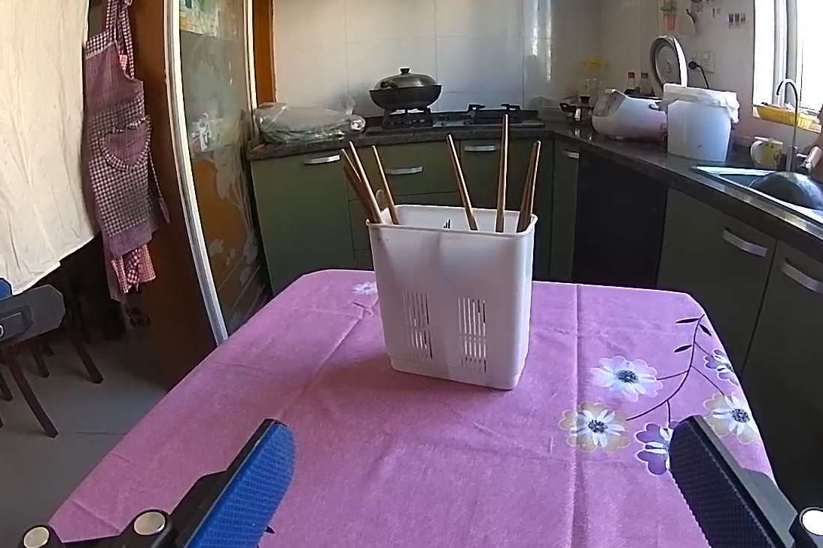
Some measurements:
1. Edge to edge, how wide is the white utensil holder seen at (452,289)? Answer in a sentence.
Side to side, the width of the white utensil holder seen at (452,289) is about 13.9 cm.
